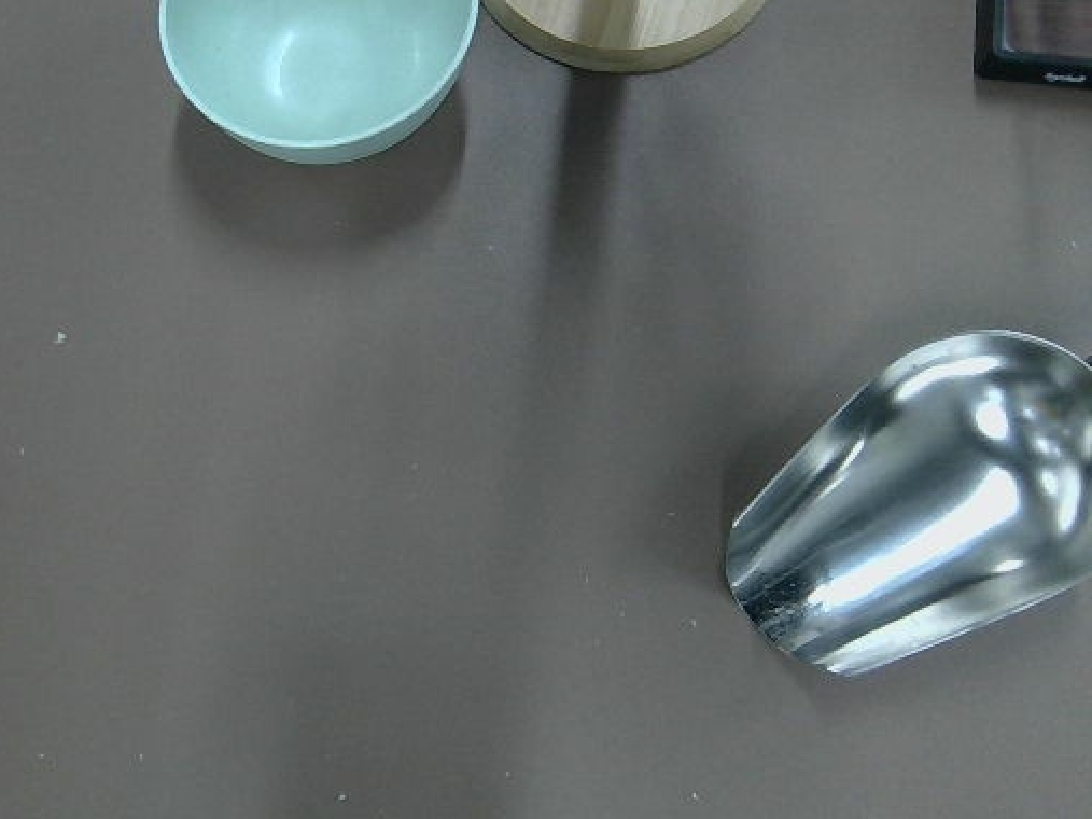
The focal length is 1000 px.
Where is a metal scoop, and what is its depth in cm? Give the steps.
Location: (931, 514)
Opposite edges: (871, 382), (972, 627)
Apparent span = √((972 − 871)² + (627 − 382)²) = 265 px
Physical span ≈ 9.3 cm
Depth = focal length × physical span / apparent span = 1000 × 9.3 / 265 = 35.1 cm
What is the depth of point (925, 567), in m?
0.362
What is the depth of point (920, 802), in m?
0.365
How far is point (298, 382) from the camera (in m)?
0.429
